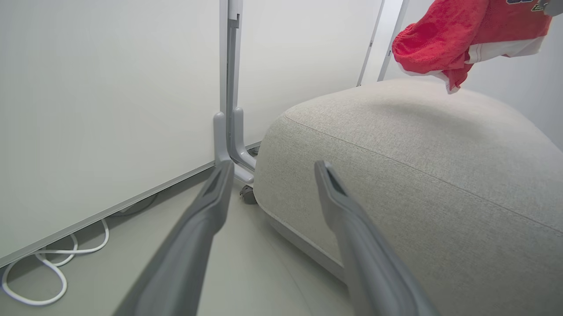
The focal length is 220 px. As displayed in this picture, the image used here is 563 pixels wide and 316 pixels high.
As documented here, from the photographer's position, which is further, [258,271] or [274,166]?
[258,271]

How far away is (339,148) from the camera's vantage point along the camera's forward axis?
34.6cm

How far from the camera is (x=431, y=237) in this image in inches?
10.85

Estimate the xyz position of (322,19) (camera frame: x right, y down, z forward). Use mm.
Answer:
(163, -518, 839)

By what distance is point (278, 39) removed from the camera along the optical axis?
70.7cm

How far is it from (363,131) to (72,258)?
0.660 meters

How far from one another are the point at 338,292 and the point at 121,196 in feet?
1.775

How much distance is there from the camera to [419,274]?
11.62 inches

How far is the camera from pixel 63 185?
394 millimetres

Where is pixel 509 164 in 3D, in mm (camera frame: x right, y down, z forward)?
(315, 19, 283)

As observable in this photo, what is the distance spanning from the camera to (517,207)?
23.6cm

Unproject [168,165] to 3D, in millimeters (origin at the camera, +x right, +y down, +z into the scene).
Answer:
(-301, 39, 572)

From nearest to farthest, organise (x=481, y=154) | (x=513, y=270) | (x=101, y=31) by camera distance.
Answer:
(x=513, y=270) < (x=481, y=154) < (x=101, y=31)

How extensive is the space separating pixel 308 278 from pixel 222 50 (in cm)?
60.2

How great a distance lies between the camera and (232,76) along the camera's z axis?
0.628 metres

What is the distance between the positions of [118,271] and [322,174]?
22.16 inches

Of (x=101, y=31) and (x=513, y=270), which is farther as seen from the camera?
(x=101, y=31)

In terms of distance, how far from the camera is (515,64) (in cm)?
91.3

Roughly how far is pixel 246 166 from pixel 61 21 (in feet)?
1.782

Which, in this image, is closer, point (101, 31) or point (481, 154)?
point (481, 154)

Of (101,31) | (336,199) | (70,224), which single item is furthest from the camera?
(70,224)

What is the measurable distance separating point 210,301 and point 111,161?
35.8 cm

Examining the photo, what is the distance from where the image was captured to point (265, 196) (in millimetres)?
472
